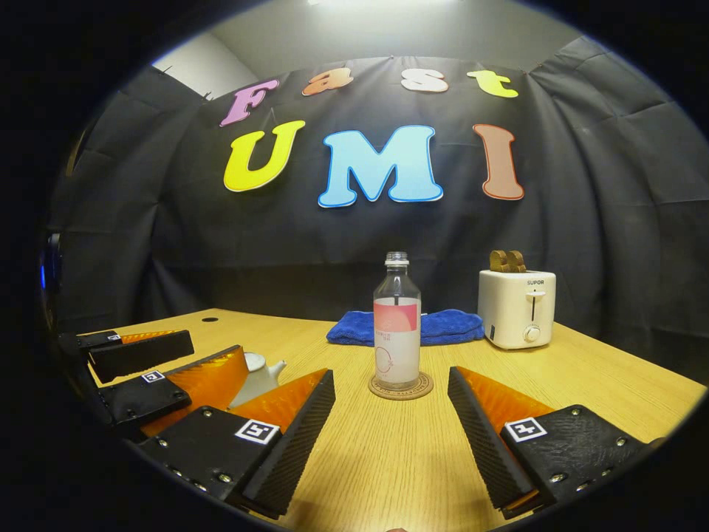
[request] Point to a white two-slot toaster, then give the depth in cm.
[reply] (516, 307), 32.4 centimeters
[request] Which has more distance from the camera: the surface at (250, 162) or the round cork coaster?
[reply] surface at (250, 162)
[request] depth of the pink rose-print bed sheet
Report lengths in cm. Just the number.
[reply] can't see any pink rose-print bed sheet
